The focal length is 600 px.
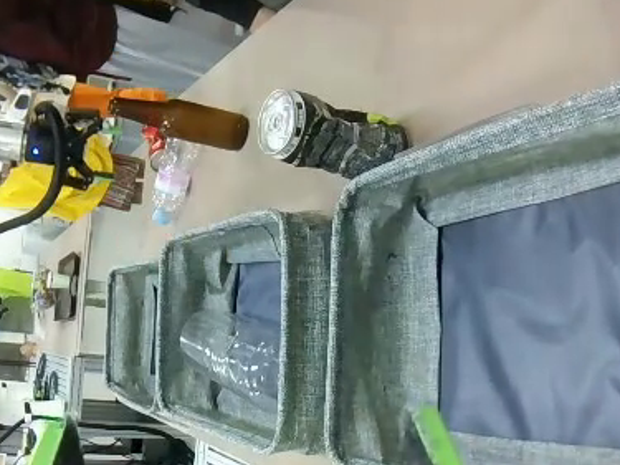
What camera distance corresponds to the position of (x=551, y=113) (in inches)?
12.35

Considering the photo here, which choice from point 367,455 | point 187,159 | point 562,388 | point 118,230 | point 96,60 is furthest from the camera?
point 118,230

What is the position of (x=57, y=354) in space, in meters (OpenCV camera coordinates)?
(-1.114, 0.539, 2.451)

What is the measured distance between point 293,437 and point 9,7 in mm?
1848

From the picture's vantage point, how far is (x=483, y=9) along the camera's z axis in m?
0.467

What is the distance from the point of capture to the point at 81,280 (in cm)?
226.7

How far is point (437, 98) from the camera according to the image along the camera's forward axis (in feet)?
1.664

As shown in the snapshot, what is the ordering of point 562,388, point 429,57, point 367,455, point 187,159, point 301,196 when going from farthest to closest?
point 187,159
point 301,196
point 429,57
point 367,455
point 562,388

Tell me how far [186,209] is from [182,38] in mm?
1358

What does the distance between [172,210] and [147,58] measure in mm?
1326

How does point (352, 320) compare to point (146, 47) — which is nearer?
point (352, 320)

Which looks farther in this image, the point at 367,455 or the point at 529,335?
the point at 367,455

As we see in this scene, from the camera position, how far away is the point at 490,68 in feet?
1.497

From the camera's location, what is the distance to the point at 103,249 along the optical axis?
2359 mm

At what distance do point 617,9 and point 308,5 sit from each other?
0.440 m

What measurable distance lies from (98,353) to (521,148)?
2.231m

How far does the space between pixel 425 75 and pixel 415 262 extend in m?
0.170

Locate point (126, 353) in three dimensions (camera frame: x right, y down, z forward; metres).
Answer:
(-0.321, 0.212, 1.005)

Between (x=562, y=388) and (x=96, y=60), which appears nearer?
(x=562, y=388)

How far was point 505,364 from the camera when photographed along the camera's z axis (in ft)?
1.314

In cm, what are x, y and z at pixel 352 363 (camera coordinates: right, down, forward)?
(3.4, 10.0, 45.5)

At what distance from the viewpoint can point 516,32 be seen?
0.435 metres

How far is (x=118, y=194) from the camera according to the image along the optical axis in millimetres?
2538
